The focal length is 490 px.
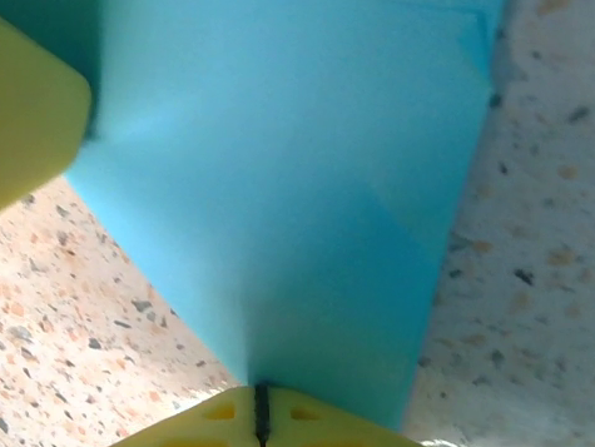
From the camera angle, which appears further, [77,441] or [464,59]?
[77,441]

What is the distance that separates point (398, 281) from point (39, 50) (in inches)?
2.33

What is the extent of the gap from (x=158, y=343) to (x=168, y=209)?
30mm

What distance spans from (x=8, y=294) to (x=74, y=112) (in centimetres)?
5.2

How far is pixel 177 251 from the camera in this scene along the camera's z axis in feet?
0.276

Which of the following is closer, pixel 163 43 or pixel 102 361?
pixel 163 43

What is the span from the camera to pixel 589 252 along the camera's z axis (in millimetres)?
68

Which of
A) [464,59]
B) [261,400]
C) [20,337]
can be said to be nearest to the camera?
[464,59]

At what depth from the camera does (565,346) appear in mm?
73

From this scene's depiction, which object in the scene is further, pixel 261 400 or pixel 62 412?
pixel 62 412

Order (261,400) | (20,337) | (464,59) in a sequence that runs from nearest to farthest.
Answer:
(464,59)
(261,400)
(20,337)

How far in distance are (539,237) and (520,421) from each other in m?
0.032

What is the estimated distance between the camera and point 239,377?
3.59 inches

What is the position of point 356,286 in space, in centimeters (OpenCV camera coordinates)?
(0.9, 1.0, 7.8)

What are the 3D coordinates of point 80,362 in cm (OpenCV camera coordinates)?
(-4.7, 3.1, 10.3)

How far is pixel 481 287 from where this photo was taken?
7.3 cm

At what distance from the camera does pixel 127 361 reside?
9.9 centimetres

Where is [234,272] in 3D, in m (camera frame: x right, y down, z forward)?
(-0.011, 0.008, 0.083)

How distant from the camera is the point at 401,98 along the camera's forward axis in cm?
6.6

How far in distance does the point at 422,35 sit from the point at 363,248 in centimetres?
3.0

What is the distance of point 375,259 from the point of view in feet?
0.246

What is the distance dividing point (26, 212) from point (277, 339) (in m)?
0.054

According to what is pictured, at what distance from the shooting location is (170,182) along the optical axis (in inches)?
3.12
